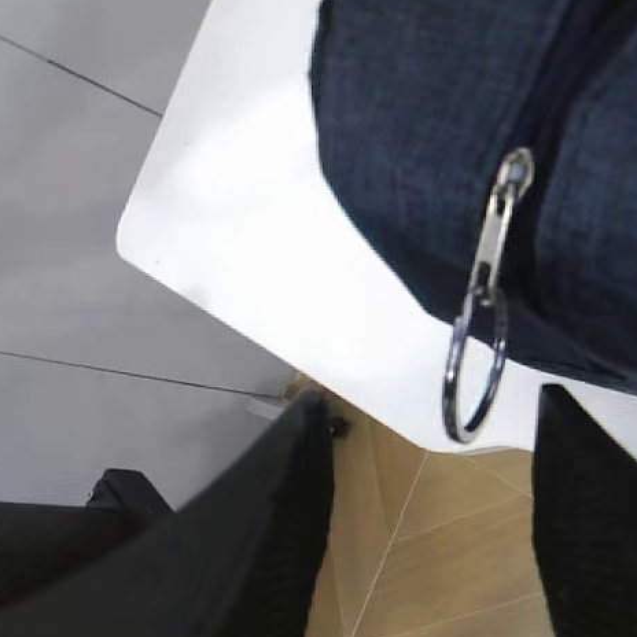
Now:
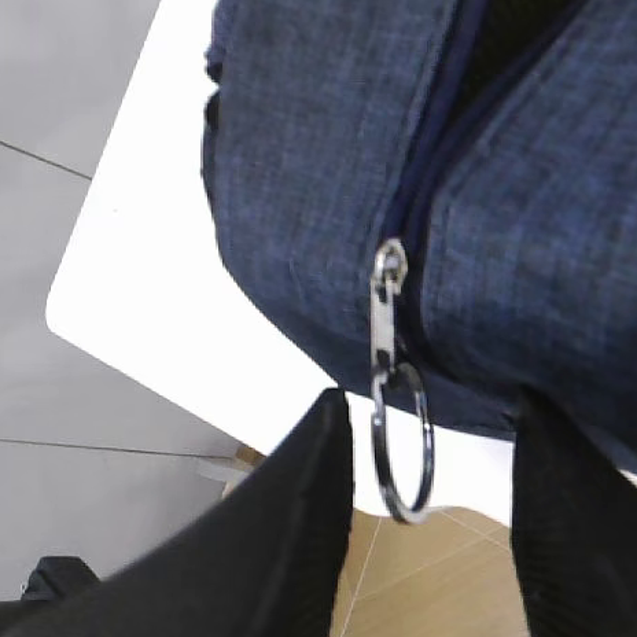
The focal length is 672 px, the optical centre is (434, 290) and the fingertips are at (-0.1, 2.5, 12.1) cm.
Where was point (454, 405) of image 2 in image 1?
[536, 341]
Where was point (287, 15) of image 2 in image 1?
out of view
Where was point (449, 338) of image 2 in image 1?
[563, 259]
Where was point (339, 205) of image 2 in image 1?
[459, 113]
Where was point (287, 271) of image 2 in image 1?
[392, 181]
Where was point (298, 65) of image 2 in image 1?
out of view
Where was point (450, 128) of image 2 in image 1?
[593, 36]
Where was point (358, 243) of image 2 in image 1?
[479, 153]
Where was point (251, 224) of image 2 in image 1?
[359, 130]
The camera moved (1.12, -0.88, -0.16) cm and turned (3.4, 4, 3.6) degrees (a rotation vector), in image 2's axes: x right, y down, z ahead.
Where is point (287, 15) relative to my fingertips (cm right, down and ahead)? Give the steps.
Same point in image 1: out of view, so can't triangulate
Estimated depth ≈ 13.3 cm
Right of the camera = (x - centre x) * depth / focal length = (287 - 434) * 13.3 / 672 = -2.9 cm
Down from the camera = (y - centre y) * depth / focal length = (15 - 290) * 13.3 / 672 = -5.4 cm
Offset = (right, down, depth) - fingertips = (-2.9, -5.4, 13.3) - (-0.1, 2.5, 12.1) = (-2.8, -7.9, 1.2) cm
Between the fingers? no
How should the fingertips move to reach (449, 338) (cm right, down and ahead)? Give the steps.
Same point in image 1: (563, 259)
Lens distortion: small
Without the rotation = (563, 259) rotated by (-3.4, -4, -3.6) degrees = (514, 293)
Shift in x = 514 - 449 = 65 px
Pixels from centre = 514 - 434 = 80 px
Depth = (focal length * move right - pixels from centre * move ahead) / shift = (672 * 1.12 - 80 * (-0.16)) / 65 = (752.64 - (-12.8)) / 65 = 765.44 / 65 = 11.8 cm
Right of the camera = (x - centre x) * depth / focal length = (449 - 434) * 11.8 / 672 = 0.3 cm
Down from the camera = (y - centre y) * depth / focal length = (338 - 290) * 11.8 / 672 = 0.8 cm
Offset = (right, down, depth) - fingertips = (0.3, 0.8, 11.8) - (-0.1, 2.5, 12.1) = (0.4, -1.7, -0.3) cm
Between the fingers? maybe
